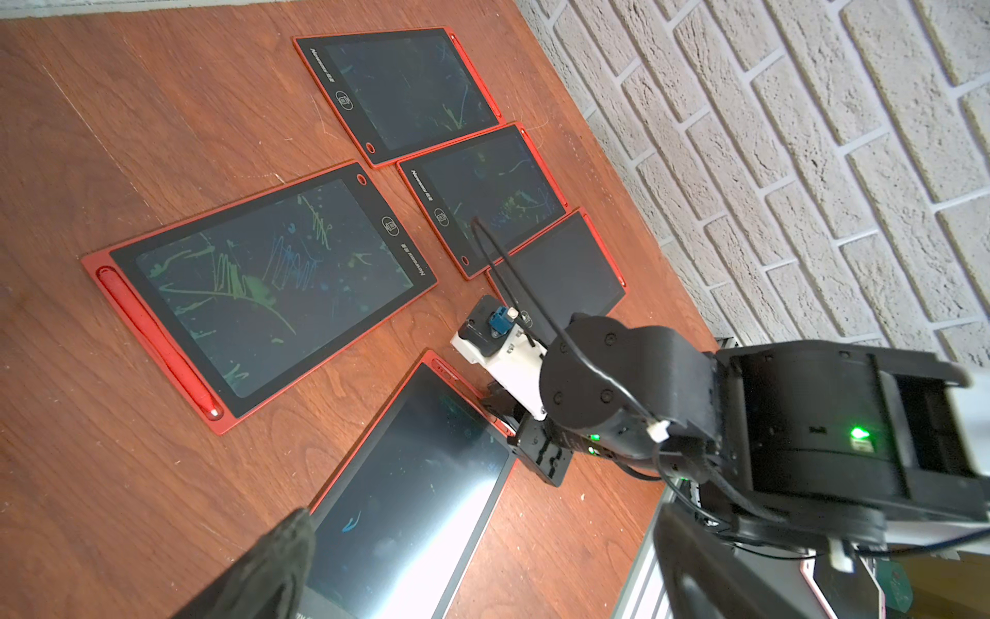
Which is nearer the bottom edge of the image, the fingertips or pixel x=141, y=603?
Pixel x=141, y=603.

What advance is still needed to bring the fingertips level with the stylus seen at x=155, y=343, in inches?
5.7 in.

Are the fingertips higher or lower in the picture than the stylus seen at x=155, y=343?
Lower.

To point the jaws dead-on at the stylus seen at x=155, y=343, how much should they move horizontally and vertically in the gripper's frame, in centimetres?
Left: 23.1 cm, down: 3.5 cm.

